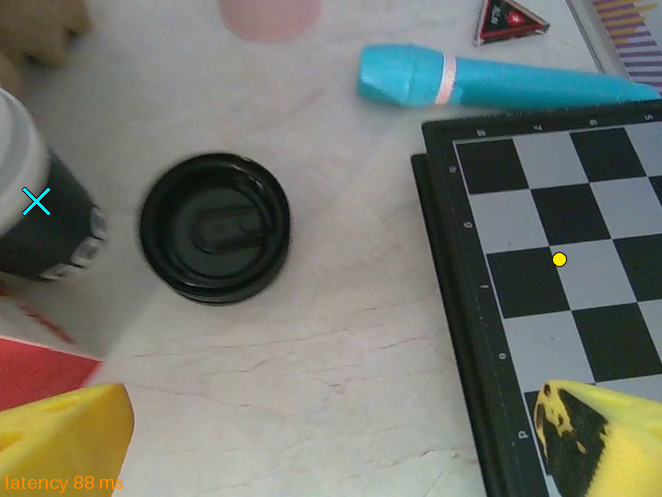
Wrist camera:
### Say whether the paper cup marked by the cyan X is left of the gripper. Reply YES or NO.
YES.

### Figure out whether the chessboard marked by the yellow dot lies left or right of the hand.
Right.

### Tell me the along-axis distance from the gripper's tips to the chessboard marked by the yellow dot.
147 mm.

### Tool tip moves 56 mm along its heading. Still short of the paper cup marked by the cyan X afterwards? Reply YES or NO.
YES.

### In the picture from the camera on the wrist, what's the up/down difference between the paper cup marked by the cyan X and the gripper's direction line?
Up: 4 mm.

